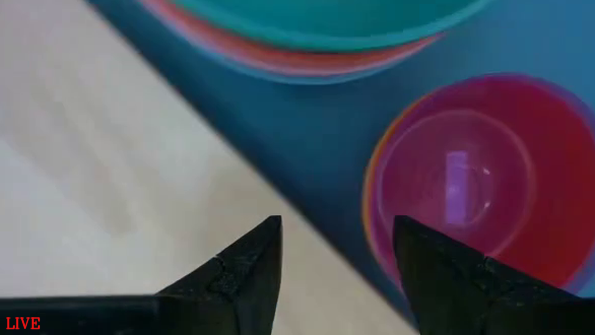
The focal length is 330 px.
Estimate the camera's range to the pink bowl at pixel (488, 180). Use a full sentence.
From the viewpoint of this photo, the pink bowl at pixel (488, 180) is 17.9cm away.

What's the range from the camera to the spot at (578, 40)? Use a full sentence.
The spot at (578, 40) is at a depth of 20.0cm.

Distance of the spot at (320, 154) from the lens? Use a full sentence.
Along the camera's viewing axis, the spot at (320, 154) is 20.0cm out.

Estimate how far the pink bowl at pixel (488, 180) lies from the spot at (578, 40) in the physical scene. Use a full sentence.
As the crow flies, the spot at (578, 40) to the pink bowl at pixel (488, 180) is 11.3cm.

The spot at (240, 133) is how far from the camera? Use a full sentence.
The spot at (240, 133) appears at a camera distance of 19.9cm.

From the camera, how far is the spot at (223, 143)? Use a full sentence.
In this image, the depth of the spot at (223, 143) is roughly 15.5cm.

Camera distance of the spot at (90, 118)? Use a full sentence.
The spot at (90, 118) sits 15.4cm from the camera.

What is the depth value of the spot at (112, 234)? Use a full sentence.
The scene depth at the spot at (112, 234) is 15.5cm.

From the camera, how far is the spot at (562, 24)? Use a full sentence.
The spot at (562, 24) sits 19.9cm from the camera.

